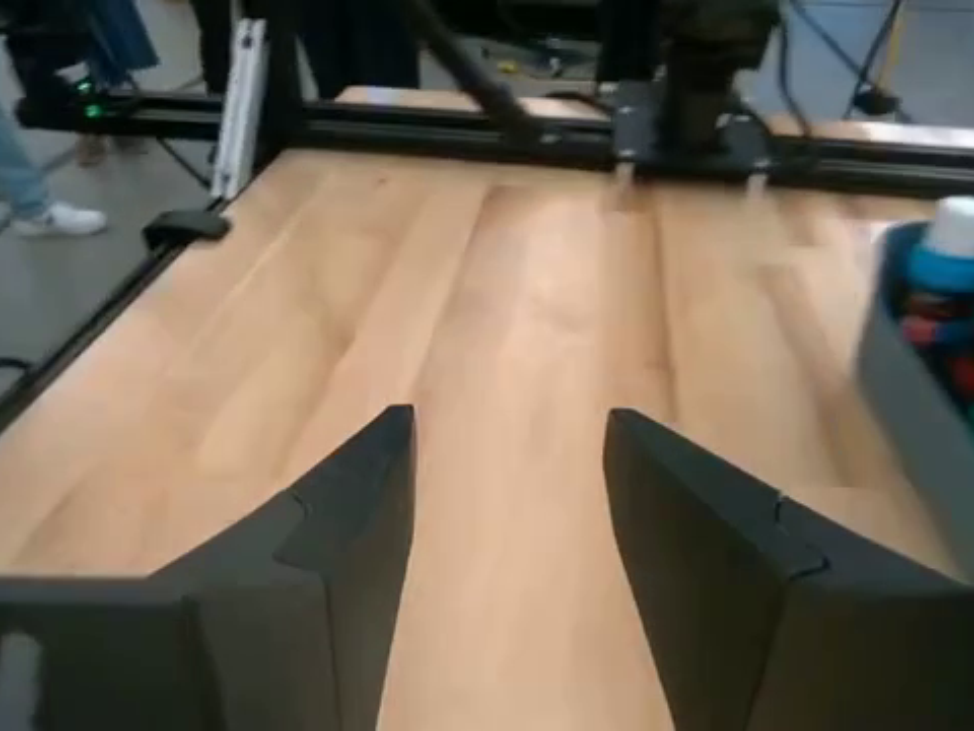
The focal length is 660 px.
### The tray @ (952, 478) is on the left or the right of the end effector?
right

### Advance the TCP 0.07 metres along its approach direction: would it remain short of the tray @ (952, 478)? Yes or no?
yes

